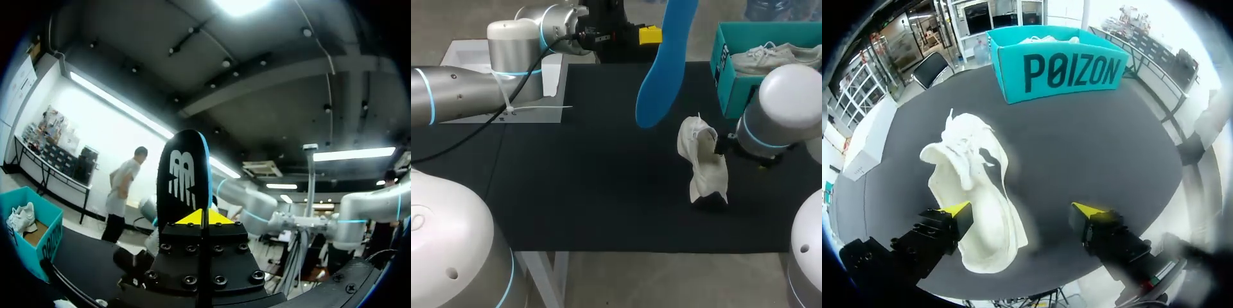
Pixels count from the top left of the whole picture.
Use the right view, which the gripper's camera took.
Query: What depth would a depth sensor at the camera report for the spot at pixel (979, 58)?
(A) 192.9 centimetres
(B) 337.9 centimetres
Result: A
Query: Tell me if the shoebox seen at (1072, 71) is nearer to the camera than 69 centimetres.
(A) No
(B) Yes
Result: B
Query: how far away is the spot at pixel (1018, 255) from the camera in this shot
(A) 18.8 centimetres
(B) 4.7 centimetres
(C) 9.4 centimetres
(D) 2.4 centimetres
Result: A
